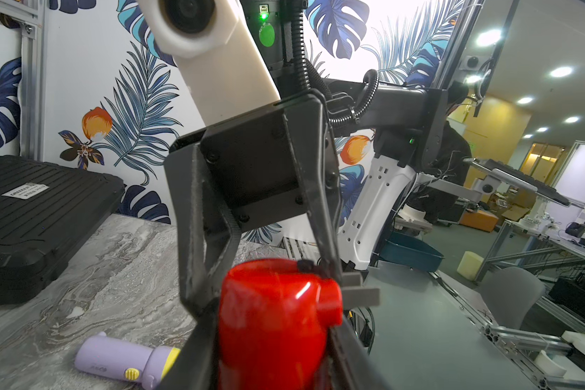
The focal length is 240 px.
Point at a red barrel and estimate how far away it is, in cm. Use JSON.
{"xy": [271, 308], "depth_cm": 6.9}
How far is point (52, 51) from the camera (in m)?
0.563
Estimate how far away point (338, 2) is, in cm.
58.4
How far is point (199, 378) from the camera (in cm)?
6.5
